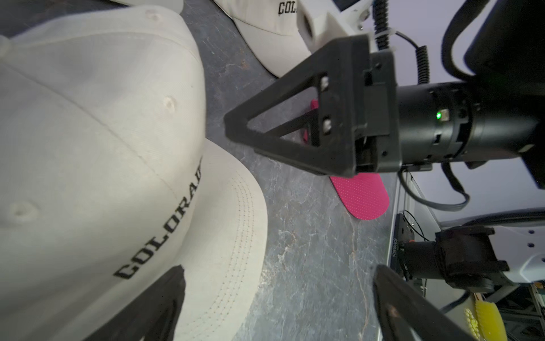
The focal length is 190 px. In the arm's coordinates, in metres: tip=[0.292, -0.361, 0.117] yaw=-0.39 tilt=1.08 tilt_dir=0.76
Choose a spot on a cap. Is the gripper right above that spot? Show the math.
Cap: at (86, 153)
Going straight down, the gripper lands at: (207, 274)
Error right in the image: about -0.086 m
Error up in the image: about 0.043 m
Image right, in the arm's axes = (cos(yaw), sin(yaw)) = (cos(-0.39), sin(-0.39)) = (0.925, -0.380)
Image up, in the arm's axes = (-sin(yaw), cos(yaw)) = (0.380, 0.925)
Move = error right * image right + error up * image up = -0.086 * (0.925, -0.380) + 0.043 * (0.380, 0.925) = (-0.063, 0.072) m
Target = tip + move = (0.292, -0.361) + (-0.063, 0.072) = (0.229, -0.289) m
Length of the move = sqrt((-0.063)^2 + 0.072^2) = 0.096 m
Lined up (within 0.02 m)? 0.096 >= 0.02, so no
